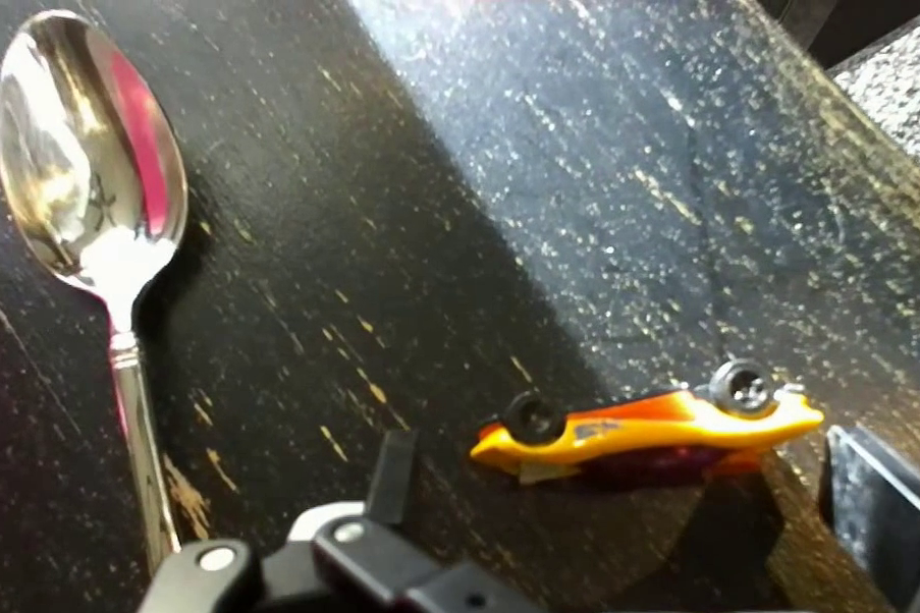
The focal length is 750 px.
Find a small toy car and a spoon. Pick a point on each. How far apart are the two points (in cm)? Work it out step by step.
Small toy car: at (683, 434), depth ~ 15.3 cm
Spoon: at (90, 161), depth ~ 17.8 cm
Gap in the image plane ~ 14.8 cm
Depth gap = 17.8 - 15.3 = 2.5 cm
Distance = sqrt(gap in the image plane**2 + depth gap**2) = sqrt(14.8**2 + 2.5**2) = 15.0 cm
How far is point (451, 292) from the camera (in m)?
0.190
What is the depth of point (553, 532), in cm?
17.6
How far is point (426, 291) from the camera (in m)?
0.190
